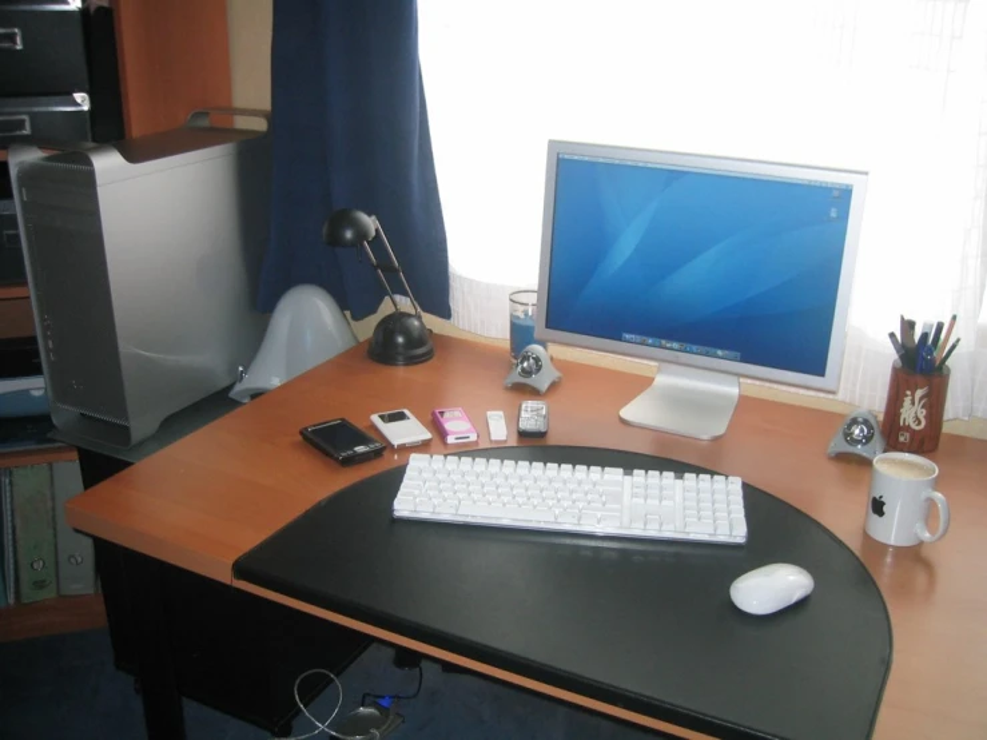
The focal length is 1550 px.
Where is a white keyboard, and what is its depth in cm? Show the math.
Position in the image: (572, 497)
Edge pixels: (401, 486), (743, 510)
Size in pixels = sqrt((743 - 401)^2 + (510 - 486)^2) = 343 px
Real size ≈ 42.6 cm
Distance from the camera = focal length * real size / size in pixels = 1550 * 42.6 / 343 = 192.5 cm
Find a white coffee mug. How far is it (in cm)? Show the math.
Position in the image: (904, 500)
Edge pixels: (899, 453), (908, 544)
Size in pixels = sqrt((908 - 899)^2 + (544 - 453)^2) = 91 px
Real size ≈ 11.1 cm
Distance from the camera = focal length * real size / size in pixels = 1550 * 11.1 / 91 = 189.1 cm
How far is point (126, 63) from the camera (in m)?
2.568
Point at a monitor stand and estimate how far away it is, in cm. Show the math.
Position in the image: (685, 402)
Edge pixels: (620, 410), (739, 396)
Size in pixels = sqrt((739 - 620)^2 + (410 - 396)^2) = 120 px
Real size ≈ 16.9 cm
Distance from the camera = focal length * real size / size in pixels = 1550 * 16.9 / 120 = 218.3 cm
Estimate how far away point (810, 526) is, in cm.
192.1
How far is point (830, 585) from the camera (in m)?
1.814
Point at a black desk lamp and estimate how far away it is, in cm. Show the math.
Position in the image: (398, 323)
Edge pixels: (345, 209), (416, 363)
Size in pixels = sqrt((416 - 345)^2 + (363 - 209)^2) = 170 px
Real size ≈ 26.1 cm
Distance from the camera = focal length * real size / size in pixels = 1550 * 26.1 / 170 = 238.0 cm
